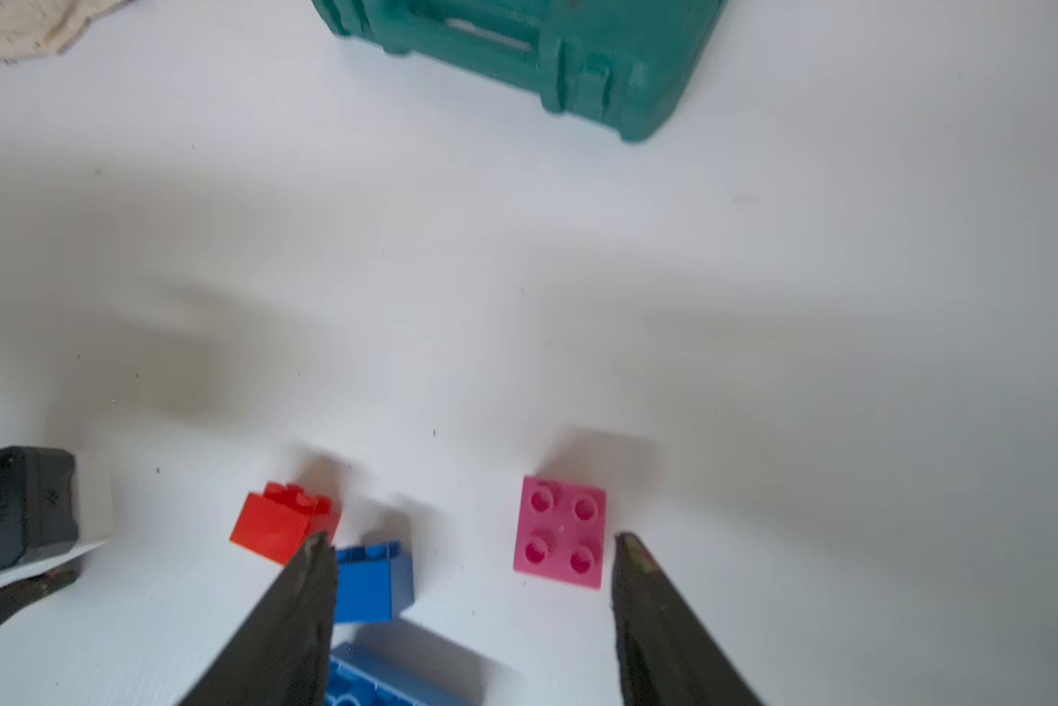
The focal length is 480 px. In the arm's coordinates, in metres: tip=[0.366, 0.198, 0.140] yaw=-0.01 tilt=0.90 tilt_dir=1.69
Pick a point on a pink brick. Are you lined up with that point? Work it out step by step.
Pink brick: pixel (559, 532)
Going straight down, the gripper lands at: (510, 551)
Error right in the picture ≈ 0.018 m
Error up in the picture ≈ 0.005 m
Picture right, in the arm's axes = (cos(yaw), sin(yaw)) = (cos(-0.01), sin(-0.01)) = (1.000, -0.010)
Picture up, in the arm's axes = (-sin(yaw), cos(yaw)) = (0.010, 1.000)
Move = error right · picture right + error up · picture up = 0.018 · (1.000, -0.010) + 0.005 · (0.010, 1.000) = (0.018, 0.005) m
Goal = tip + move = (0.366, 0.198) + (0.018, 0.005) = (0.384, 0.203) m
Length of the move = √(0.018² + 0.005²) = 0.019 m
Lined up (within 0.02 m)? 0.019 < 0.02, so yes
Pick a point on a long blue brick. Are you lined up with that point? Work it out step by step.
Long blue brick: pixel (397, 694)
Going straight down, the gripper lands at: (510, 551)
Error right in the picture ≈ -0.046 m
Error up in the picture ≈ -0.046 m
Picture right, in the arm's axes = (cos(yaw), sin(yaw)) = (cos(-0.01), sin(-0.01)) = (1.000, -0.010)
Picture up, in the arm's axes = (-sin(yaw), cos(yaw)) = (0.010, 1.000)
Move = error right · picture right + error up · picture up = -0.046 · (1.000, -0.010) + (-0.046) · (0.010, 1.000) = (-0.046, -0.046) m
Goal = tip + move = (0.366, 0.198) + (-0.046, -0.046) = (0.320, 0.152) m
Length of the move = √((-0.046)² + (-0.046)²) = 0.065 m
Lined up (within 0.02 m)? 0.065 ≥ 0.02, so no
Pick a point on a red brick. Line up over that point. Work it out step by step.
Red brick: pixel (282, 526)
Going straight down, the gripper lands at: (510, 551)
Error right in the picture ≈ -0.095 m
Error up in the picture ≈ 0.006 m
Picture right, in the arm's axes = (cos(yaw), sin(yaw)) = (cos(-0.01), sin(-0.01)) = (1.000, -0.010)
Picture up, in the arm's axes = (-sin(yaw), cos(yaw)) = (0.010, 1.000)
Move = error right · picture right + error up · picture up = -0.095 · (1.000, -0.010) + 0.006 · (0.010, 1.000) = (-0.095, 0.007) m
Goal = tip + move = (0.366, 0.198) + (-0.095, 0.007) = (0.271, 0.205) m
Length of the move = √((-0.095)² + 0.007²) = 0.095 m
Lined up to begin with (within 0.02 m)? 0.095 ≥ 0.02, so no
